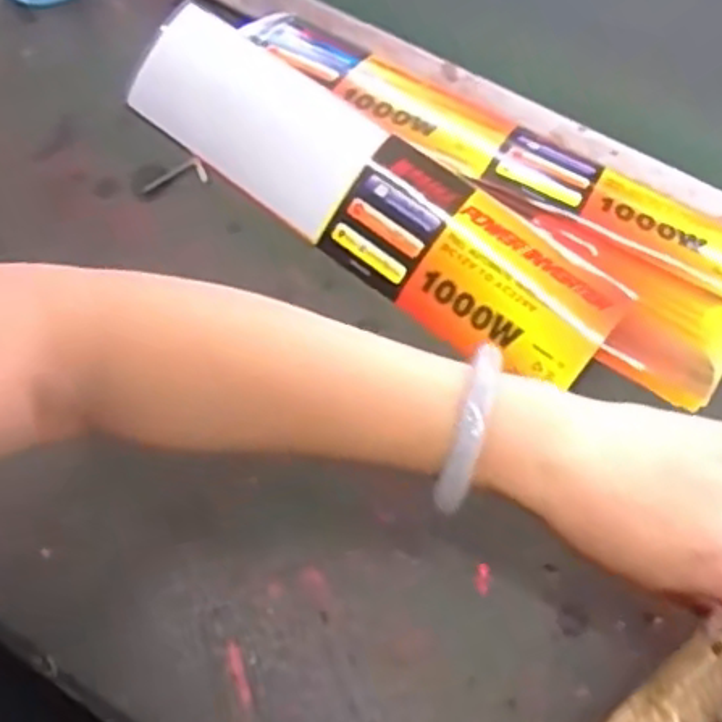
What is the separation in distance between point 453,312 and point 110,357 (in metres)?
0.221

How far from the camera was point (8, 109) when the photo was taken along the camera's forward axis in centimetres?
56.0

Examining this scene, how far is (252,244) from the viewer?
0.534 metres

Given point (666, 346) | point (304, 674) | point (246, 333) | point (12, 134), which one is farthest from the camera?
point (12, 134)

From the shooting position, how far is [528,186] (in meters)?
0.528

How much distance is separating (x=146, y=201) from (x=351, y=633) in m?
0.275

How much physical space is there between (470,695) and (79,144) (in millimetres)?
378

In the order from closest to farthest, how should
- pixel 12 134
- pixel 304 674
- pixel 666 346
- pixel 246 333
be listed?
pixel 246 333
pixel 304 674
pixel 666 346
pixel 12 134

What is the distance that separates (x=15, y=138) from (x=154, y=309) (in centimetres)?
25.5

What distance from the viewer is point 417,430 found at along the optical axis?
0.380m

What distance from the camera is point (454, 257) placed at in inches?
20.25

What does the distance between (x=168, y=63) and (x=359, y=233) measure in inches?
6.52

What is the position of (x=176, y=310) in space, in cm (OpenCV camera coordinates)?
(-7.4, -2.1, 36.6)

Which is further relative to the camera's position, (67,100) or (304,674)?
(67,100)

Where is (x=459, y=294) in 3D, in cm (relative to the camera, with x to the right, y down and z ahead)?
(5.6, -3.8, 51.1)

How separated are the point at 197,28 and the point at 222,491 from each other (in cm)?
28.4

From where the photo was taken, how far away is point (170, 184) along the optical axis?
54.6 centimetres

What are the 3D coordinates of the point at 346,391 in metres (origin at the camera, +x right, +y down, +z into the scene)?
(-0.006, 0.012, 0.374)

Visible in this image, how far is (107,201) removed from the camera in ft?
1.770

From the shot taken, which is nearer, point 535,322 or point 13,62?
point 535,322

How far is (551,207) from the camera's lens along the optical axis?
52.1cm

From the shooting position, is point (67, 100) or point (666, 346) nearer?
point (666, 346)

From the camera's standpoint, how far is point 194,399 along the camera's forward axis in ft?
1.203
